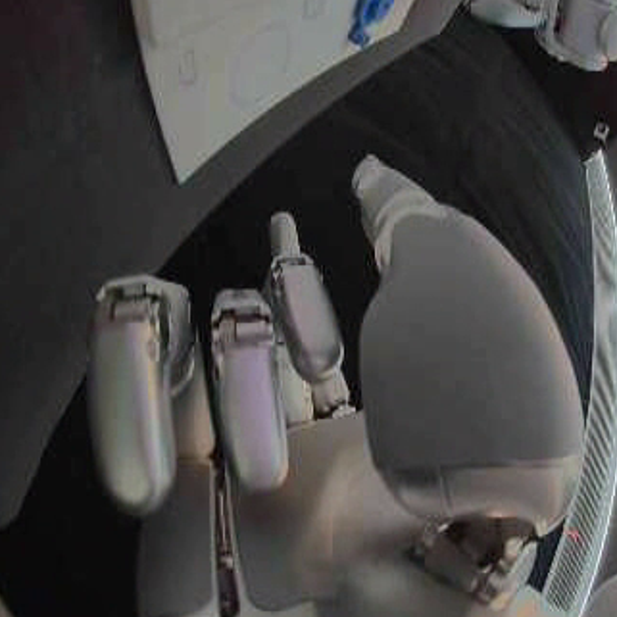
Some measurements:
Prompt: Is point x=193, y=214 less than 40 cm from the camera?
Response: yes

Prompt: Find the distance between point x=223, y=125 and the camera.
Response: 19.5 cm

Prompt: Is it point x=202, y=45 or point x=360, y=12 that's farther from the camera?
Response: point x=360, y=12

